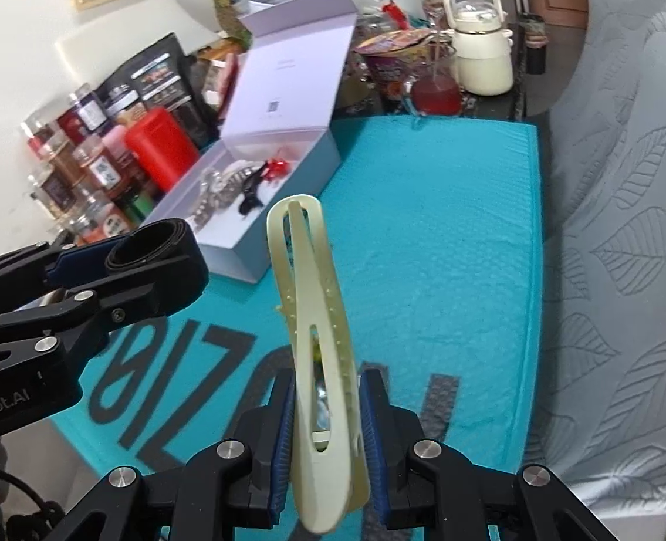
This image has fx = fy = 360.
Which is at a greater distance from the camera, pixel (594, 394) or pixel (158, 358)?
A: pixel (158, 358)
B: pixel (594, 394)
Answer: A
What's nearer the camera in this picture, pixel (552, 130) or the cream banana hair clip at (318, 342)?
A: pixel (552, 130)
B: the cream banana hair clip at (318, 342)
Answer: B
I'd like the distance from the camera to pixel (98, 81).
A: 58.7 centimetres
B: 92.0 centimetres
C: 225.9 centimetres
D: 144.1 centimetres
Answer: A
I want to know how far pixel (32, 291) is from the camera.
A: 126.3 centimetres
B: 27.1 centimetres
C: 58.5 centimetres
D: 12.5 centimetres
Answer: D
distance from camera to pixel (277, 272)?
A: 12.4 centimetres
B: 6.3 centimetres
Answer: A
